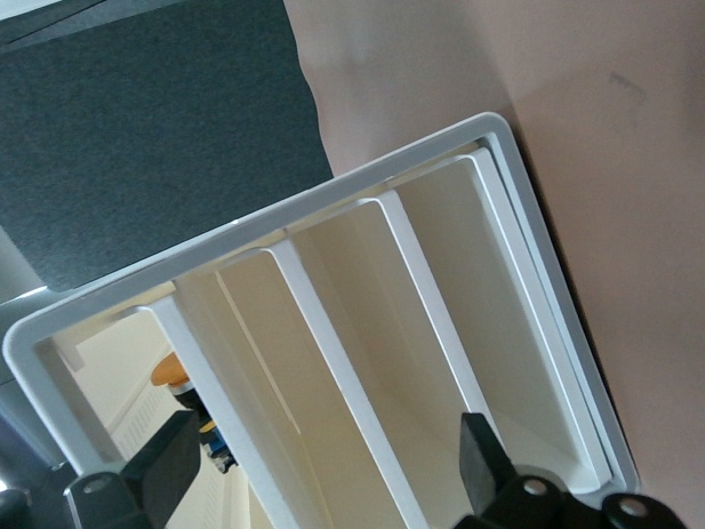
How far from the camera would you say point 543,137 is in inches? 9.9 inches
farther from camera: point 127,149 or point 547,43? Point 127,149
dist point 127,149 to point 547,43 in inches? 106.0 inches
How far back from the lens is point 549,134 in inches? 9.7 inches
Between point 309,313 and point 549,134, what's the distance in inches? 6.6 inches
